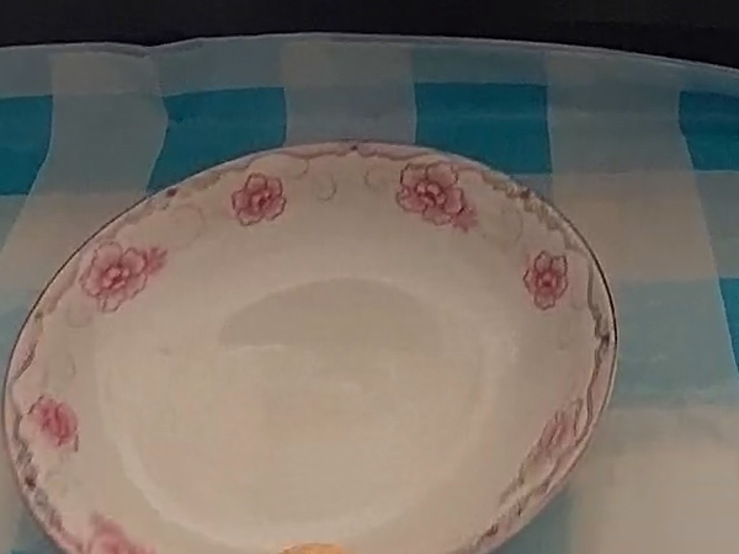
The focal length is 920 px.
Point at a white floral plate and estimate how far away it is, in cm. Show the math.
Pixel: (352, 344)
Edge pixels: (4, 405), (614, 335)
Apparent size = sqrt((614 - 4)^2 + (405 - 335)^2) = 614 px
Physical size ≈ 18.0 cm
Distance from the camera = focal length * physical size / apparent size = 920 * 18.0 / 614 = 27.0 cm
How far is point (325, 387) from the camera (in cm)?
28.5
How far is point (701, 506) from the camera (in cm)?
24.0
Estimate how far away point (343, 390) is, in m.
0.28
